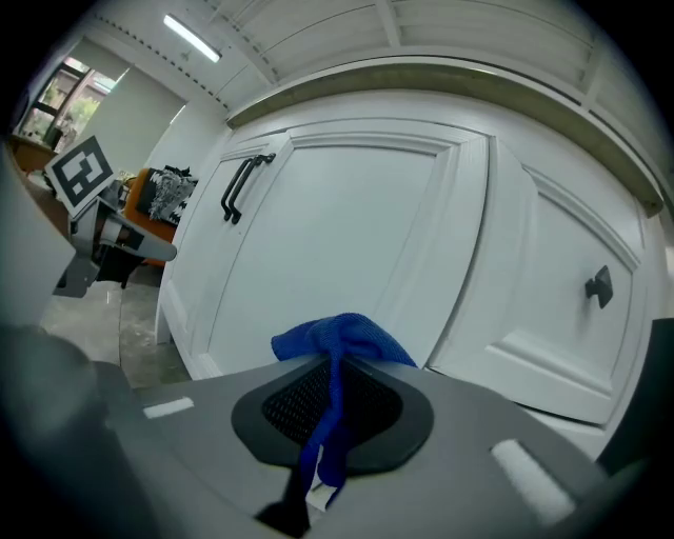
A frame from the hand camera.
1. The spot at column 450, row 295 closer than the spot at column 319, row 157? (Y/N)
Y
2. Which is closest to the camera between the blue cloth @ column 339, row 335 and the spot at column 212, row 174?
The blue cloth @ column 339, row 335
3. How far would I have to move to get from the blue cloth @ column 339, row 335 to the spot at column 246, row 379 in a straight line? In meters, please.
0.060 m
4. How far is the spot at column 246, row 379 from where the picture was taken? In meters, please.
0.063 m
